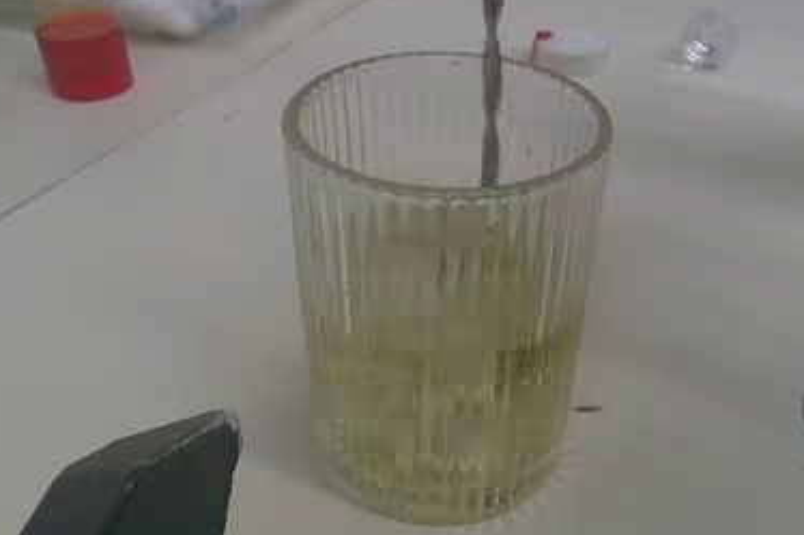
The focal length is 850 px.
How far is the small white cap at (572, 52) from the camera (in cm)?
41.9
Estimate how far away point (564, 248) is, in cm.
17.6
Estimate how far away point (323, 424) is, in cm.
20.4
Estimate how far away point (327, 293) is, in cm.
17.7
